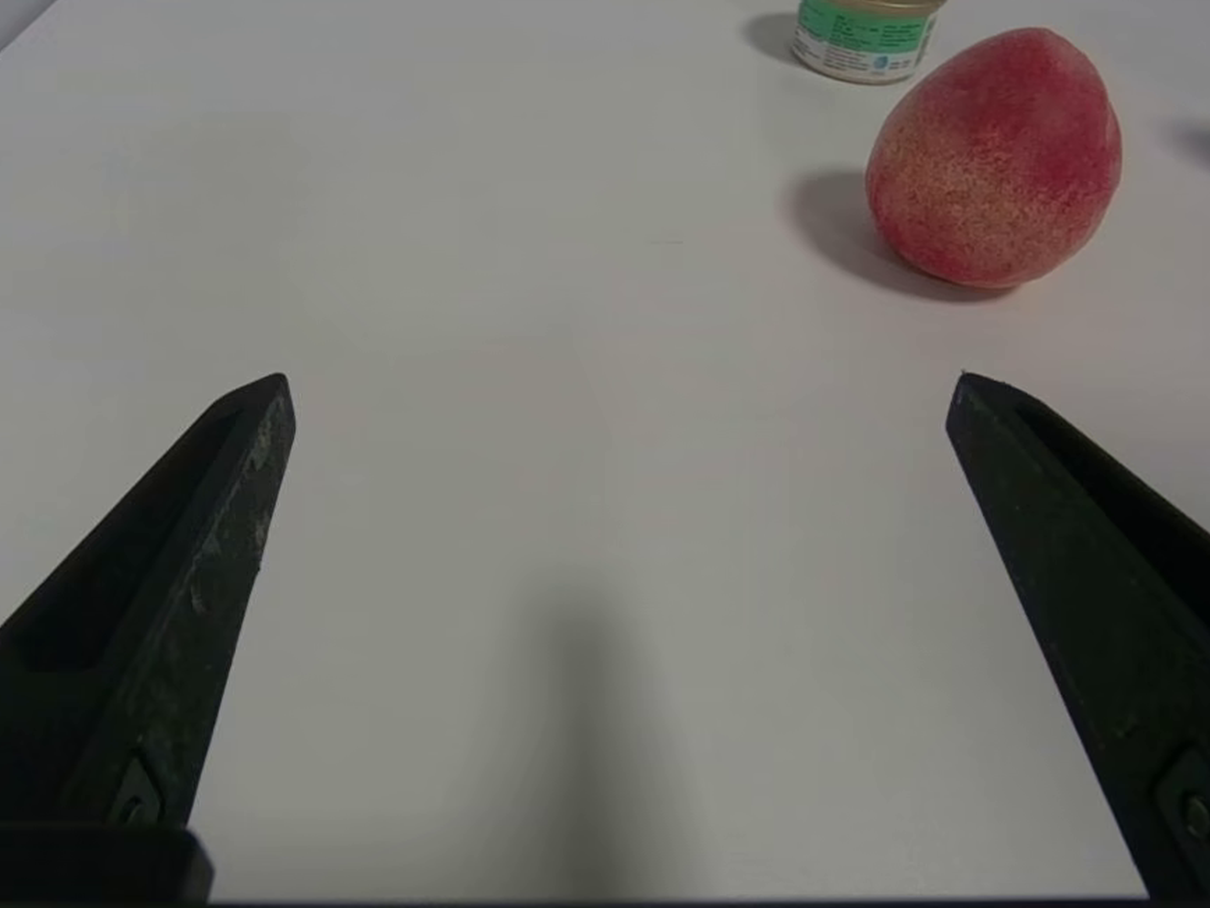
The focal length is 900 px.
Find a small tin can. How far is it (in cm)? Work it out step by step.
Pixel: (869, 13)
Edge pixels: (797, 8), (932, 28)
Span in pixels = sqrt((932 - 797)^2 + (28 - 8)^2) = 136 px
Actual span: about 6.0 cm
Depth = focal length * actual span / span in pixels = 900 * 6.0 / 136 = 39.7 cm
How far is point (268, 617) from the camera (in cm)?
19.5
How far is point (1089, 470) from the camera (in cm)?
9.8
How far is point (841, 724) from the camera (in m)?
0.18
